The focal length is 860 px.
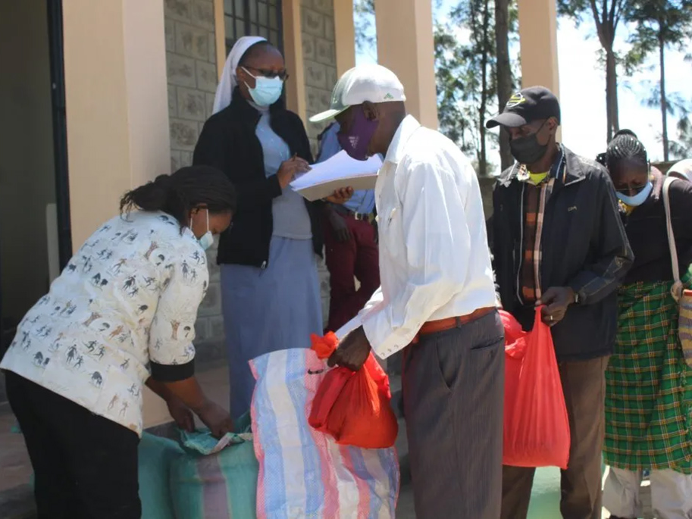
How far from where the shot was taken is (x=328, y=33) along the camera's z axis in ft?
28.4

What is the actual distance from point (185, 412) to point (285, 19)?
18.7 feet

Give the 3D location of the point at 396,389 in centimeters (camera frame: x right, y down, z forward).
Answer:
(32, 82, 544)

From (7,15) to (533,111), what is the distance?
612 cm

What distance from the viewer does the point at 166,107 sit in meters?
3.93

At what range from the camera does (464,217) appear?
2743mm

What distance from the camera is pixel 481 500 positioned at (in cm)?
288

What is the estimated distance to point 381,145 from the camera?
9.62 feet

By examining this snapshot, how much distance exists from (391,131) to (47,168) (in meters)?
6.15

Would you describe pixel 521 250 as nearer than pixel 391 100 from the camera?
No

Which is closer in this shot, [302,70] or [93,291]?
[93,291]

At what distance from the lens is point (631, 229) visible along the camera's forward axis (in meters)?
4.15

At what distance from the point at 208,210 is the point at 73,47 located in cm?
129

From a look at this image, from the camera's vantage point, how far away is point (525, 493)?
3.70 meters

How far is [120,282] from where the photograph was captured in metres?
2.74

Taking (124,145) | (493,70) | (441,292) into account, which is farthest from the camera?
(493,70)

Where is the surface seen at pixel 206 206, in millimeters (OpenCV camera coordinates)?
(-492, -187, 3028)

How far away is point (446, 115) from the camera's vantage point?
21.9 metres

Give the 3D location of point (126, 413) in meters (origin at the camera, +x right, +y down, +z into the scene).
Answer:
(-0.71, 0.50, 2.77)

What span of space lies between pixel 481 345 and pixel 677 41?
57.4 ft

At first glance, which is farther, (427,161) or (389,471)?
(389,471)

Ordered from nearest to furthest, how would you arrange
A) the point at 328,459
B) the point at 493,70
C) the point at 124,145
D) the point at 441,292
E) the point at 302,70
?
the point at 441,292 → the point at 328,459 → the point at 124,145 → the point at 302,70 → the point at 493,70

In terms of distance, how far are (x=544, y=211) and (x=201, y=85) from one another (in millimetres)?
4240
